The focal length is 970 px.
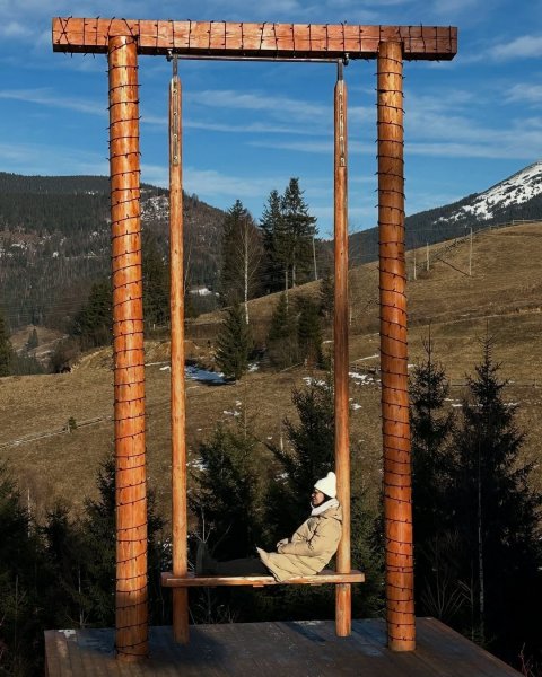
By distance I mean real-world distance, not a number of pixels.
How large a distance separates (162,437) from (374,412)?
930 centimetres

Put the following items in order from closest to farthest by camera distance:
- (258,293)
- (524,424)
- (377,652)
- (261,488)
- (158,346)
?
1. (377,652)
2. (261,488)
3. (524,424)
4. (158,346)
5. (258,293)

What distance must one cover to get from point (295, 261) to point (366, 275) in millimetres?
5780

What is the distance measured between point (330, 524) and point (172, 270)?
2.36m

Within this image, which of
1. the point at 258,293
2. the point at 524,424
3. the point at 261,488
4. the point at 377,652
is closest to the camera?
the point at 377,652

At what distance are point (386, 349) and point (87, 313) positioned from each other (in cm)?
6575

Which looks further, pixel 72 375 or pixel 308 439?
pixel 72 375

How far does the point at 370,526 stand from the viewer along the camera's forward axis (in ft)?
69.5

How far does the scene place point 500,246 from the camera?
76188 mm

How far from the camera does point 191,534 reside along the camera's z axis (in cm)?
2728

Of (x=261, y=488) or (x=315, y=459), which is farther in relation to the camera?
(x=261, y=488)

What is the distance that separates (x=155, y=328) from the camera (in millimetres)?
61250

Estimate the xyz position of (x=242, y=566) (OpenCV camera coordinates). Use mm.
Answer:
(-227, 1799, 7652)

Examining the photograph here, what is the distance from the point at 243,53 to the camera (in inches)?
319

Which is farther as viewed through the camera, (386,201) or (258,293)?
(258,293)

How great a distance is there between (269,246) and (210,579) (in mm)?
60120

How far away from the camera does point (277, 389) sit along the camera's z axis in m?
46.8

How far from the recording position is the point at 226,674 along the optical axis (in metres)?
6.94

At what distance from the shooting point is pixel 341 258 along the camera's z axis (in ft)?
26.3

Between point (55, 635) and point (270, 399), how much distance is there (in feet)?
121

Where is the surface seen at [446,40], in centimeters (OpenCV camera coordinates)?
(149, -254, 826)

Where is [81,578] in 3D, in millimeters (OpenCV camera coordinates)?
(-4959, 6292, 25500)

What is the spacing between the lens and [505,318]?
2168 inches
